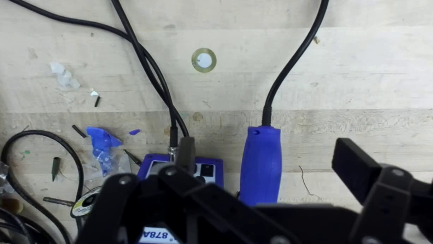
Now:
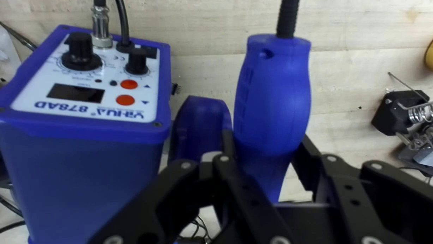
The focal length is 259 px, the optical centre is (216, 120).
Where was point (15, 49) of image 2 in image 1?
[130, 167]
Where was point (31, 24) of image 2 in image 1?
[144, 151]
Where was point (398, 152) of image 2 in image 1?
out of view
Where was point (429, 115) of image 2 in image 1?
out of view
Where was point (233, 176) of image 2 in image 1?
on the gripper
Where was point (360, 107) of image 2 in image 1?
hidden
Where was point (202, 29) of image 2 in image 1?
hidden
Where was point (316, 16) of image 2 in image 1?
hidden
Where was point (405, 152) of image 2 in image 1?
out of view
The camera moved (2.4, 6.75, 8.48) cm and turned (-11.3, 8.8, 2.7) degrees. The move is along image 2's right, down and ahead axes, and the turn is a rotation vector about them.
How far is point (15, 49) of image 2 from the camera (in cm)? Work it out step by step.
In image 1: (130, 167)
Lens distortion: small
With the camera's turn undone = (130, 167) rotated by (11.3, -8.8, -2.7) degrees = (86, 122)
Disparity in y = 122 - 49 = 73 px
Pixels from centre = 122 - 120 = 2 px
Depth = (focal length * move down - pixels from centre * move ahead) / disparity = (259 * 6.75 - 2 * 8.48) / 73 = (1748.25 - 16.96) / 73 = 1731.29 / 73 = 23.7 cm
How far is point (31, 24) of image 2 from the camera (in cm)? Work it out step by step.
In image 1: (144, 151)
Lens distortion: small
With the camera's turn undone = (144, 151) rotated by (11.3, -8.8, -2.7) degrees = (100, 104)
Disparity in y = 104 - 24 = 80 px
Pixels from centre = 104 - 120 = -16 px
Depth = (focal length * move down - pixels from centre * move ahead) / disparity = (259 * 6.75 - (-16) * 8.48) / 80 = (1748.25 - (-135.68)) / 80 = 1883.93 / 80 = 23.5 cm
